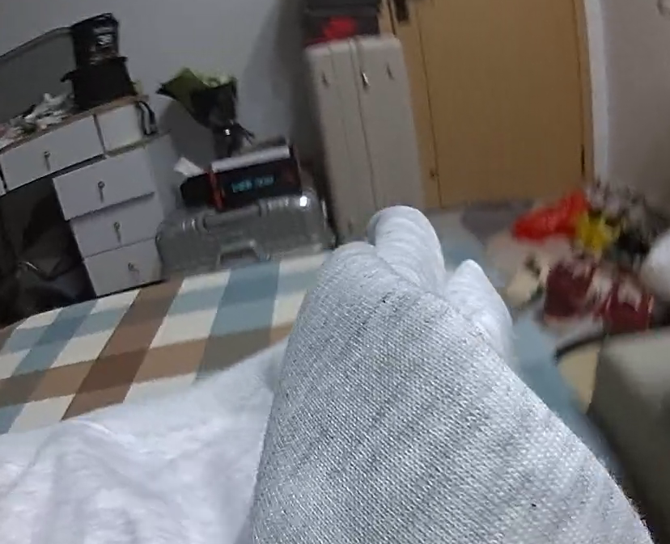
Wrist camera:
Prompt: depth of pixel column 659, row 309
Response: 97.0 centimetres

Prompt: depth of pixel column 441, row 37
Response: 188.6 centimetres

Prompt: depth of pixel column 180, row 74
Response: 165.9 centimetres

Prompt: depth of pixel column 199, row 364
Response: 39.6 centimetres

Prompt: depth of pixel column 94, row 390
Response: 39.0 centimetres

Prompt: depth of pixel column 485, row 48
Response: 191.4 centimetres

